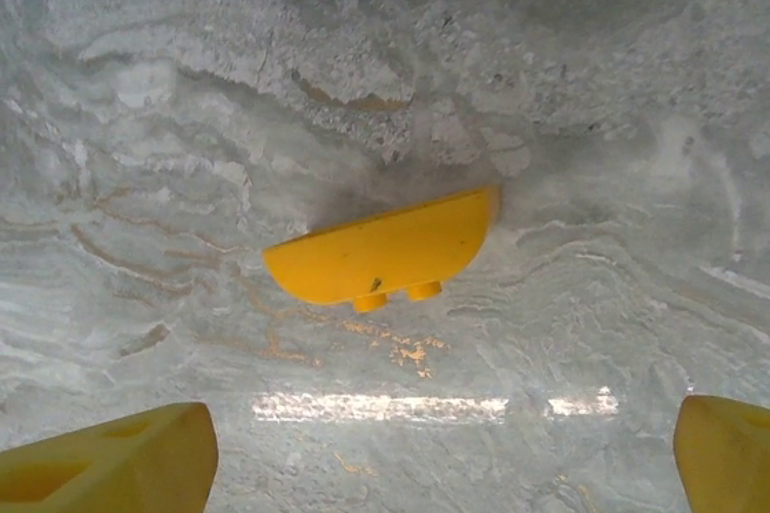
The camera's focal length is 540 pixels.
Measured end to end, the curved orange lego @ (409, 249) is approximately 5.7 centimetres.
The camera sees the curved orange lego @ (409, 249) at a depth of 13.7 centimetres.
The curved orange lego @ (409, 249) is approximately 2.0 centimetres in width.
